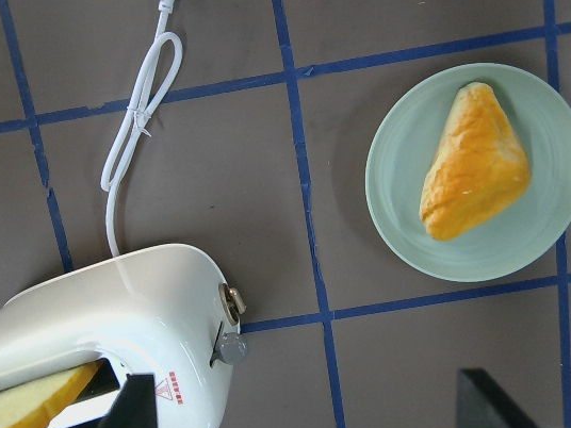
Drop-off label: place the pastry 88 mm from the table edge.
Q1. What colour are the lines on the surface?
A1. Dark blue.

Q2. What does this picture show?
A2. A white toaster with bread in it and a pastry on a pale plate sit on a dark surface marked with a grid of blue lines.

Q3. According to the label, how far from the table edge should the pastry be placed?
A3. The pastry should be placed 88 mm from the table edge.

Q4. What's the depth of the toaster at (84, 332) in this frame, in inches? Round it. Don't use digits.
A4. Thirteen inches

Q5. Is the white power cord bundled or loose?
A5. Bundled

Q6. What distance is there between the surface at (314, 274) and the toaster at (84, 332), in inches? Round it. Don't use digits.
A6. Nine inches

